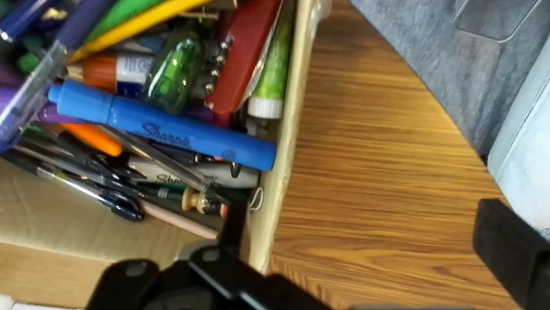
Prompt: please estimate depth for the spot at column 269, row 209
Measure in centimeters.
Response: 23.4 centimeters.

